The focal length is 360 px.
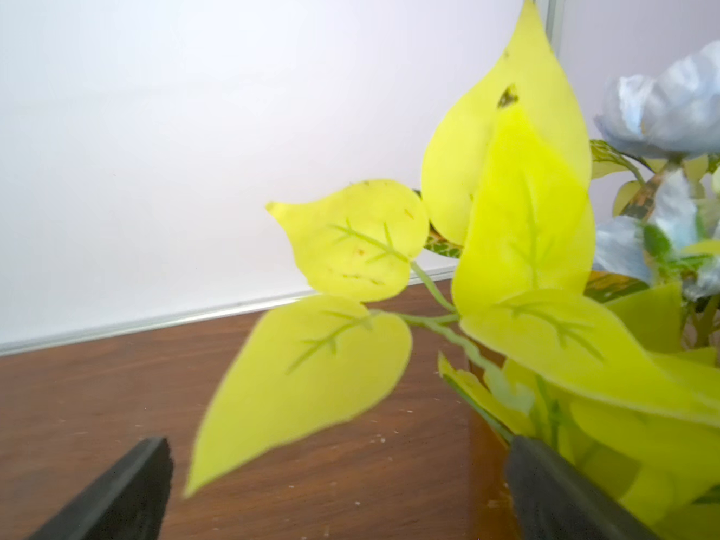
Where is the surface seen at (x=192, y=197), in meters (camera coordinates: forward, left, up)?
(0.444, 0.216, 0.087)

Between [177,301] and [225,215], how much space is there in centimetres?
14.3

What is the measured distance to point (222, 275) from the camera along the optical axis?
1.627 ft

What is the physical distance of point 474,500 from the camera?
0.299 m

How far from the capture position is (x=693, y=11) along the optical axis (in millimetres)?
460

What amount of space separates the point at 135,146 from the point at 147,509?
0.432 metres

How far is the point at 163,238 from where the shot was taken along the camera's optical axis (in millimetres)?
457

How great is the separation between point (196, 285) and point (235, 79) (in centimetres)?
25.9

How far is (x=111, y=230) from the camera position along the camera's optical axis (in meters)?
0.437

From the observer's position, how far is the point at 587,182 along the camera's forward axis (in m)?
0.110

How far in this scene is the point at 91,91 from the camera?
0.369m

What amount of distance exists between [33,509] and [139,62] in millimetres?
424

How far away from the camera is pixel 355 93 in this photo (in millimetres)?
438

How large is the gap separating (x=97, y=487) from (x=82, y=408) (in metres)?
0.452

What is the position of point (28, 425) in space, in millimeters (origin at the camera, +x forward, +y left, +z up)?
(388, 383, -168)

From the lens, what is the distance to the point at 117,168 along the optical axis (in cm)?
40.8

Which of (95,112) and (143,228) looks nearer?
(95,112)

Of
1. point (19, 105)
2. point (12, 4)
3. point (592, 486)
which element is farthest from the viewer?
point (19, 105)

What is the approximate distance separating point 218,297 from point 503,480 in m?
0.393

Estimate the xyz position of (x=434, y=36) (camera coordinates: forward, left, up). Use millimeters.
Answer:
(432, -86, 258)

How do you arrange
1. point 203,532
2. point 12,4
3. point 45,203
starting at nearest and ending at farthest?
point 203,532
point 12,4
point 45,203

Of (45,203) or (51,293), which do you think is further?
(51,293)

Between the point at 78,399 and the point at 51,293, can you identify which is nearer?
the point at 78,399
